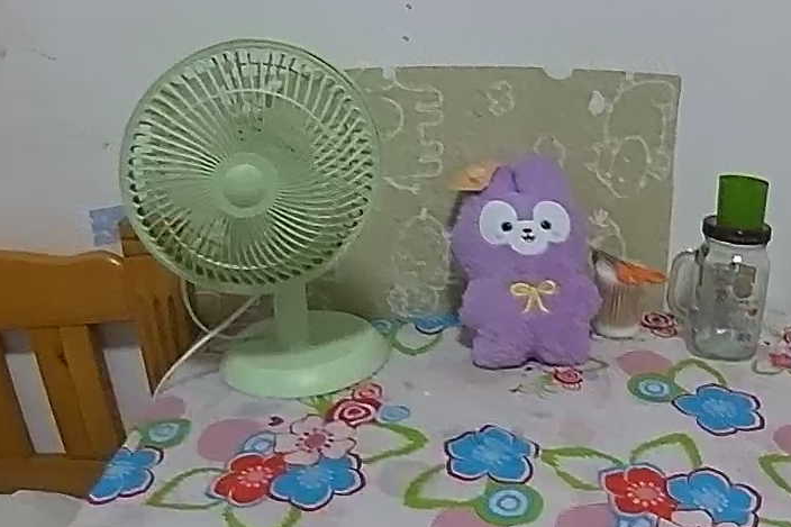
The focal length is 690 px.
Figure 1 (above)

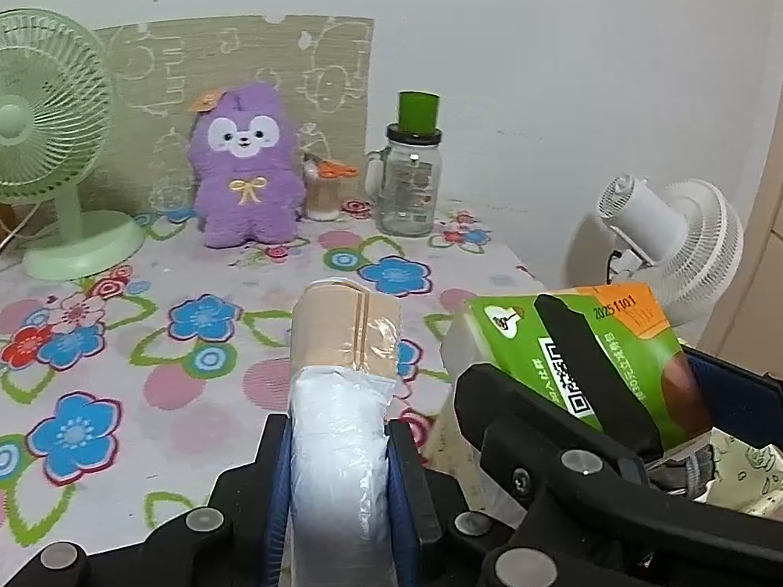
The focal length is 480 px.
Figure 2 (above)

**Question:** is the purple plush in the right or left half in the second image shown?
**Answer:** Left.

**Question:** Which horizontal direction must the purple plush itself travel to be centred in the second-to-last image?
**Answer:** Left.

